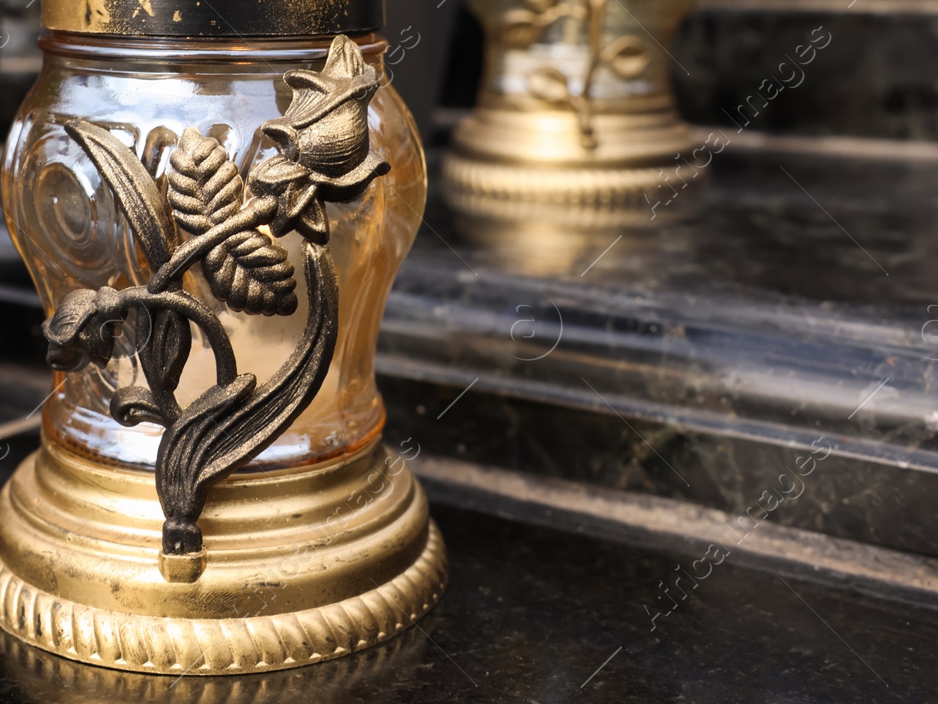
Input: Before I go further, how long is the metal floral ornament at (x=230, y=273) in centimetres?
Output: Maybe 12.1cm.
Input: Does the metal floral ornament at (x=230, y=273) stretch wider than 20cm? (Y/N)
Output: N.
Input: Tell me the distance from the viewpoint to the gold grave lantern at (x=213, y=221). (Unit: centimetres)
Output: It's about 41.2cm away.
